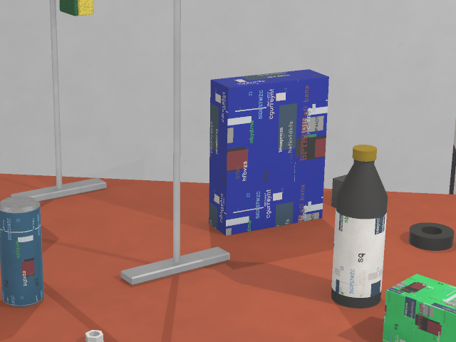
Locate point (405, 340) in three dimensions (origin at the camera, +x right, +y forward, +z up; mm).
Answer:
(208, 1220, -199)

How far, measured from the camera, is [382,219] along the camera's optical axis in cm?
130.7

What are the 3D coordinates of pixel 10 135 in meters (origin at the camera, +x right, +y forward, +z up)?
(-0.419, 1.998, 0.069)

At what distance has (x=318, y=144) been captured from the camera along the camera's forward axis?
1594 millimetres

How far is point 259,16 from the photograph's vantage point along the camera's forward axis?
74.09 inches

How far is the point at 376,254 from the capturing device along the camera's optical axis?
1.316 m

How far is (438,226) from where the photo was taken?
156.0 centimetres

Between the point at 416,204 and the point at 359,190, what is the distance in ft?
1.450

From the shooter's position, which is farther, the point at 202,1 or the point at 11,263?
the point at 202,1

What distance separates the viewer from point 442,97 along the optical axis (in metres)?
1.897

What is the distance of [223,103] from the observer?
4.953 feet

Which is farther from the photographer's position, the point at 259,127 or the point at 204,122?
the point at 204,122

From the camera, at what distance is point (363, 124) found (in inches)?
75.85

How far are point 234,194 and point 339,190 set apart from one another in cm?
26.8

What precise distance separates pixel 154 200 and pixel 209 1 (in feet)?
1.337

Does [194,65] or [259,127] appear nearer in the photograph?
[259,127]

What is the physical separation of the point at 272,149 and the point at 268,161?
19 mm
